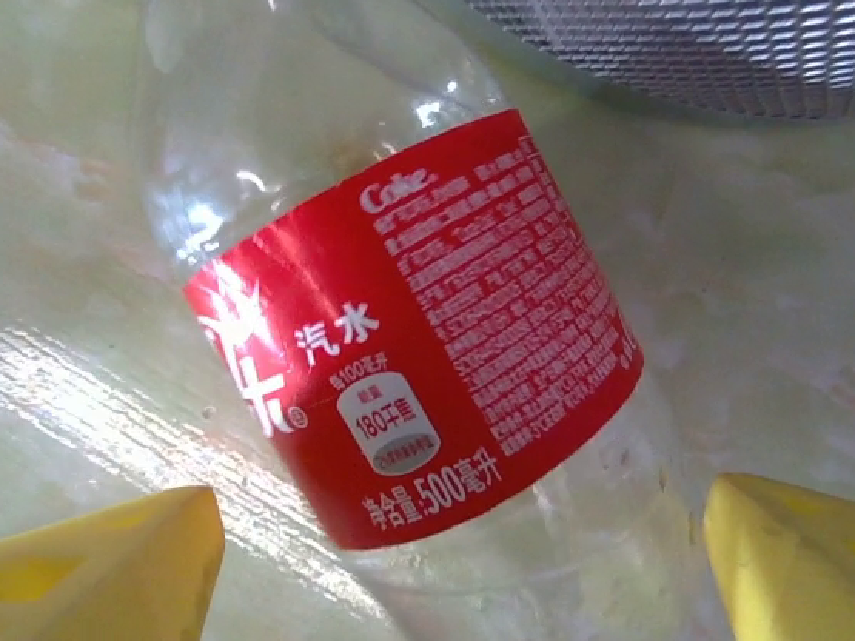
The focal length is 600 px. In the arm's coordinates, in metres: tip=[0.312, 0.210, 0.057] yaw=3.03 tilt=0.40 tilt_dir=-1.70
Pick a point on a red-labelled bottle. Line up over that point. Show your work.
Red-labelled bottle: at (416, 349)
Going straight down, the gripper lands at: (462, 507)
Gap right in the picture ≈ -0.005 m
Gap up in the picture ≈ 0.027 m
Picture right, in the arm's axes = (cos(yaw), sin(yaw)) = (cos(3.03), sin(3.03)) = (-0.994, 0.111)
Picture up, in the arm's axes = (-sin(yaw), cos(yaw)) = (-0.111, -0.994)
Move = gap right × picture right + gap up × picture up = -0.005 × (-0.994, 0.111) + 0.027 × (-0.111, -0.994) = (0.002, -0.027) m
Goal = tip + move = (0.312, 0.210) + (0.002, -0.027) = (0.314, 0.183) m
Distance to move = √(0.002² + (-0.027)²) = 0.027 m
Lined up before moving (within 0.02 m)? 0.027 ≥ 0.02, so no
